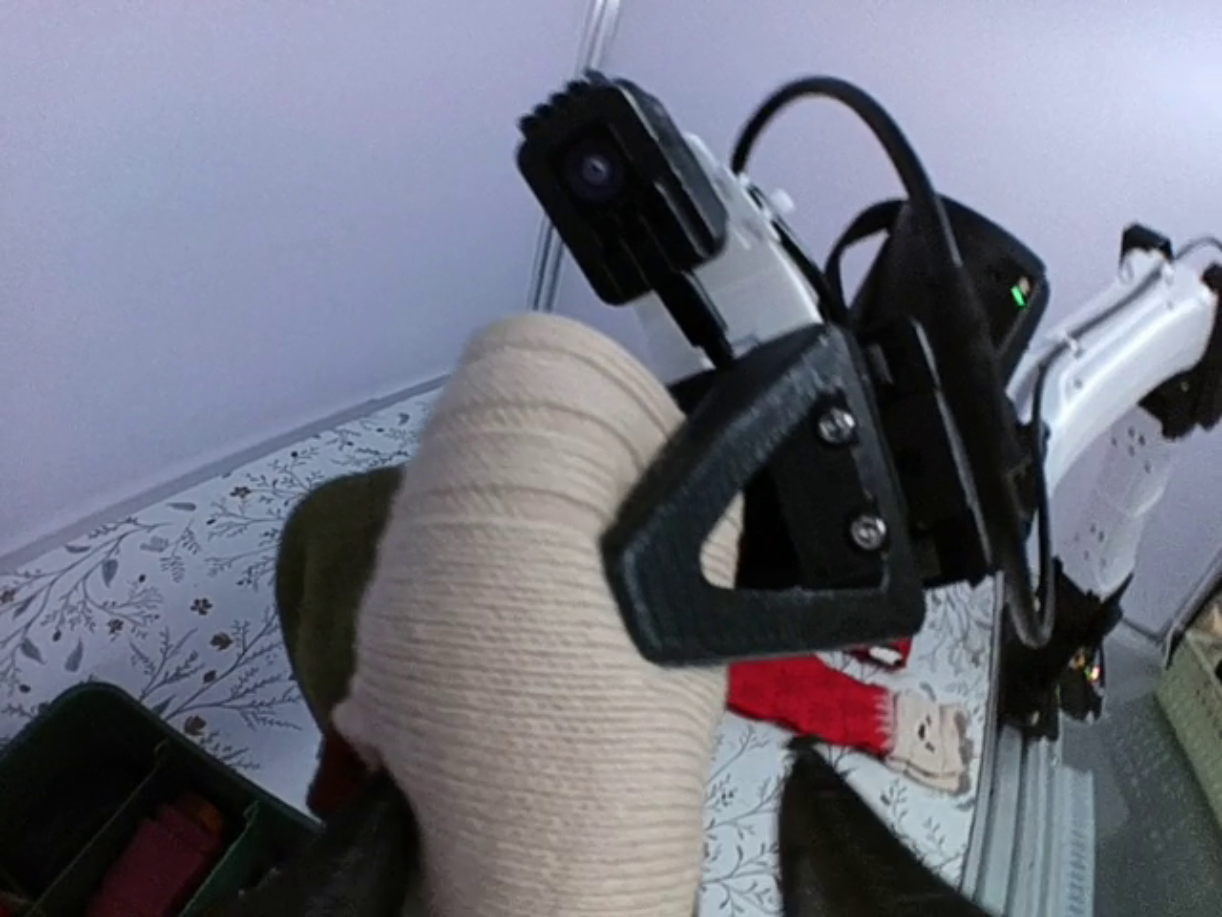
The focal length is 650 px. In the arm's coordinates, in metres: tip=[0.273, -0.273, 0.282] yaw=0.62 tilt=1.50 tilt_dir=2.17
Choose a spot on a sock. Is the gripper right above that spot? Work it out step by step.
Sock: at (548, 755)
Spot straight below the gripper: (607, 779)
Error right in the picture ≈ -0.014 m
Error up in the picture ≈ -0.018 m (measured in the arm's xy plane; from this camera angle, the point appears above the landing spot)
Picture right, in the arm's axes = (cos(yaw), sin(yaw)) = (cos(0.62), sin(0.62)) = (0.814, 0.581)
Picture up, in the arm's axes = (-sin(yaw), cos(yaw)) = (-0.581, 0.814)
Move = error right · picture right + error up · picture up = -0.014 · (0.814, 0.581) + (-0.018) · (-0.581, 0.814) = (-0.001, -0.023) m
Target = tip + move = (0.273, -0.273) + (-0.001, -0.023) = (0.272, -0.296) m
Length of the move = √((-0.001)² + (-0.023)²) = 0.023 m
Lined up (within 0.02 m)? 0.023 ≥ 0.02, so no
